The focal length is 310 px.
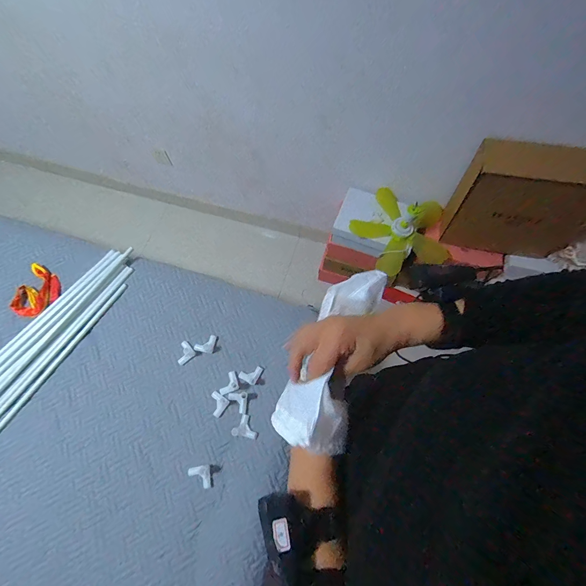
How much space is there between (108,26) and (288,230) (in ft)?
3.41

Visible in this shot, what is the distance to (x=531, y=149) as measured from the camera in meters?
0.80

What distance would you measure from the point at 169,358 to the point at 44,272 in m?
0.54

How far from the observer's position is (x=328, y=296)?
0.39 meters

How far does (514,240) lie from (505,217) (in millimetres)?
137

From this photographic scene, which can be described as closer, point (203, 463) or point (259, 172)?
point (203, 463)

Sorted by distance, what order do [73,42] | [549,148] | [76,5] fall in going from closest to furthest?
[549,148], [76,5], [73,42]

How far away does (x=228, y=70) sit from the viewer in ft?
3.39

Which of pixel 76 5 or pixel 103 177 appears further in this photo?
pixel 103 177

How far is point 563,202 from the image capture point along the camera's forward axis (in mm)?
883

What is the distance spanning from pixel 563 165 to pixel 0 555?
1701 millimetres

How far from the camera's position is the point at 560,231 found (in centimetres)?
100.5

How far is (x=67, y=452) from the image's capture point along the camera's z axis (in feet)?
2.78

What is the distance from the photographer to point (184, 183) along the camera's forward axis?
5.163 ft

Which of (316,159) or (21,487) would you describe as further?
(316,159)

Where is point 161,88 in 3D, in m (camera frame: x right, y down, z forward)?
(-0.510, -0.790, 1.182)

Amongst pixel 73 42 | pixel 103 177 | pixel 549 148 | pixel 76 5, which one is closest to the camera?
pixel 549 148

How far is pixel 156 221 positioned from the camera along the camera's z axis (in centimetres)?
179.4

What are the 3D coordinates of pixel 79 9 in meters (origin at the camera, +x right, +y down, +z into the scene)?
(-0.749, -0.996, 1.072)

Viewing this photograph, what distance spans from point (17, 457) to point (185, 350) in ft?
1.78

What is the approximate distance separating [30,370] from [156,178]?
41.60 inches

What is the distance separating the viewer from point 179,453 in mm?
823

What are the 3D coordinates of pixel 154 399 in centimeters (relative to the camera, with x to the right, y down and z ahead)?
(-40.2, 30.9, 88.6)
